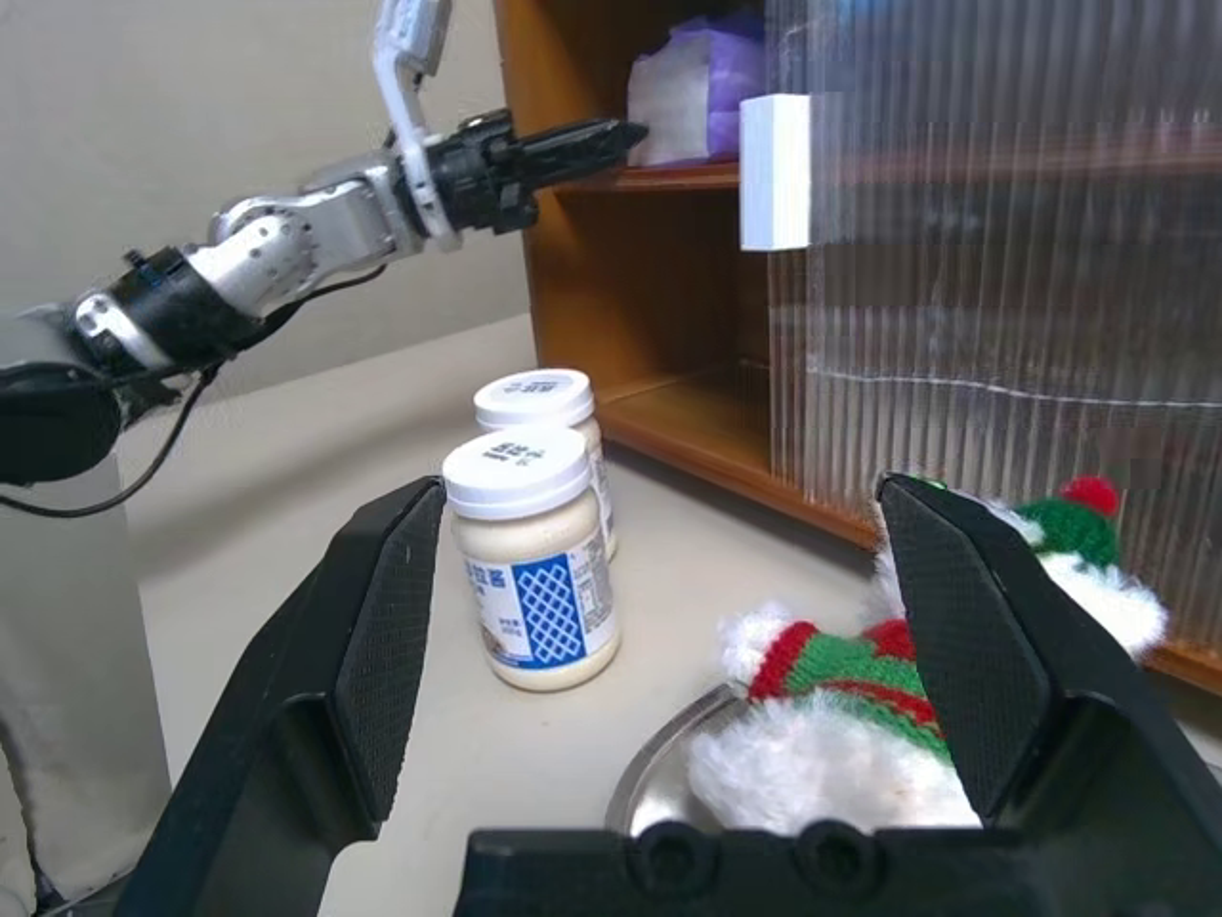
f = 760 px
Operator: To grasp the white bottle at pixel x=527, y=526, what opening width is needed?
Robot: 54 mm
